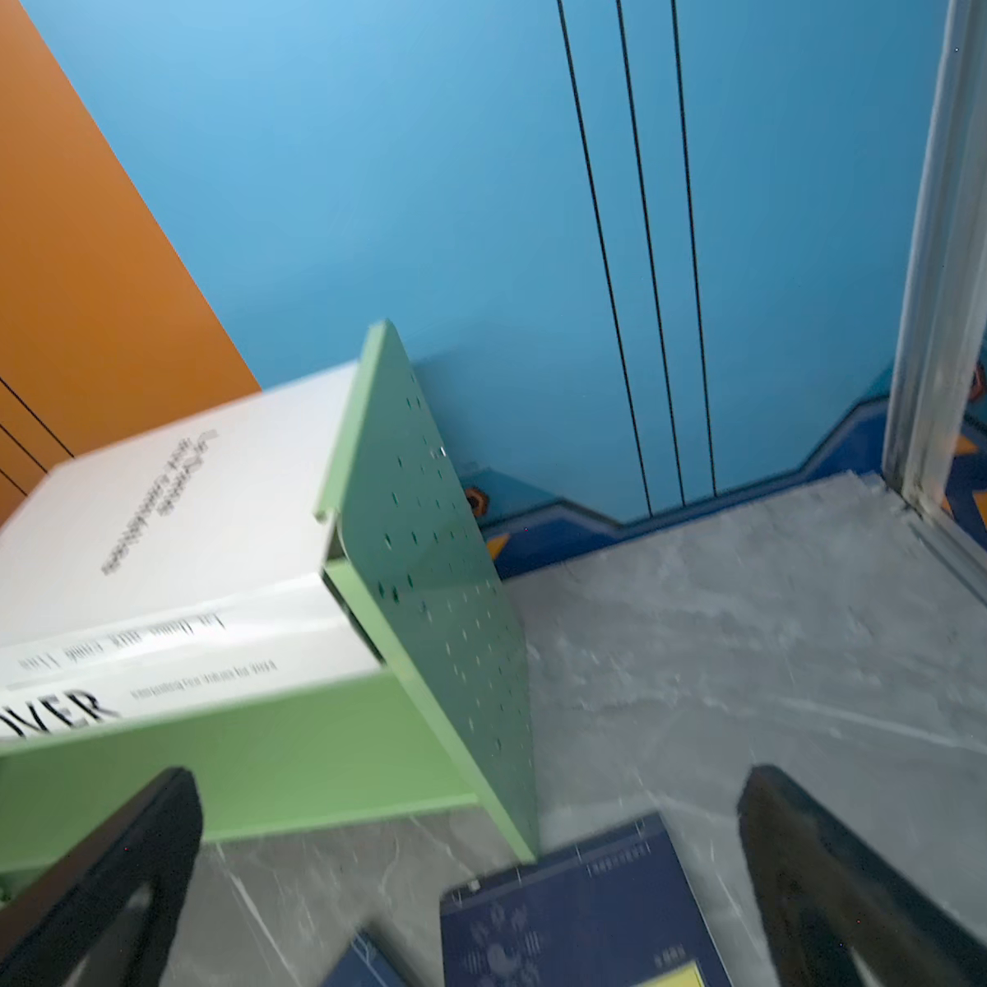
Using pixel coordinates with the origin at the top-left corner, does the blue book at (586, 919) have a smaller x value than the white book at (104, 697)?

No.

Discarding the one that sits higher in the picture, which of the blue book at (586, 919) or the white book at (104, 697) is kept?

The blue book.

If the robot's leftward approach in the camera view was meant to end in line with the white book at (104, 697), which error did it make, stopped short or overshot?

Stopped short.

